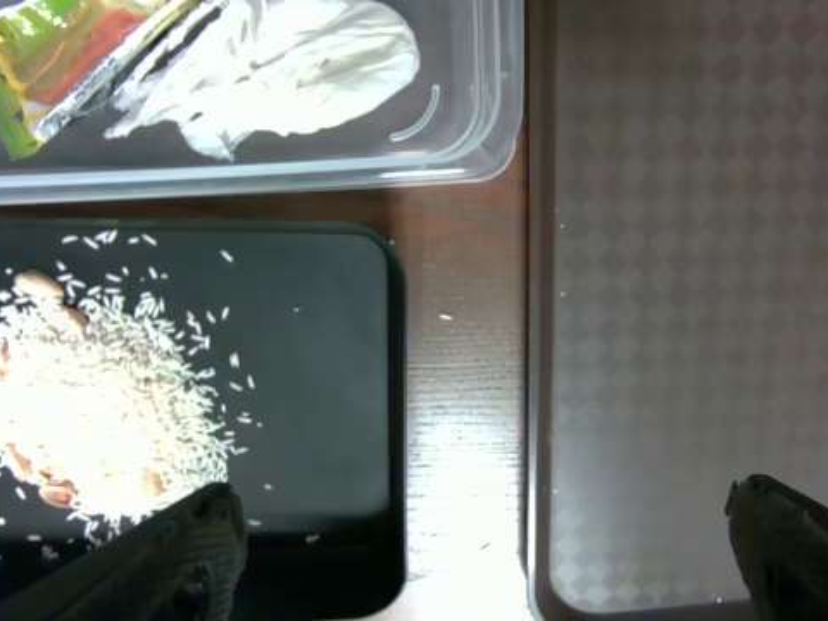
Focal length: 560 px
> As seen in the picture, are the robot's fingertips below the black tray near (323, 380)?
yes
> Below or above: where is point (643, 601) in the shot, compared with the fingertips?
below
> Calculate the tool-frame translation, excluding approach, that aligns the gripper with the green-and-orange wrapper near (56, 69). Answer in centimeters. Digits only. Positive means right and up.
[-15.6, 6.2]
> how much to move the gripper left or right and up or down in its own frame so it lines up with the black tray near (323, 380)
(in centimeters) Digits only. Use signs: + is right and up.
[-7.6, -7.7]
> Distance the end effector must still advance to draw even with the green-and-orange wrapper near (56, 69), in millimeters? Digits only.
151
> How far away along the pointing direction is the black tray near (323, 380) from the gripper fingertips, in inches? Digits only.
6.2
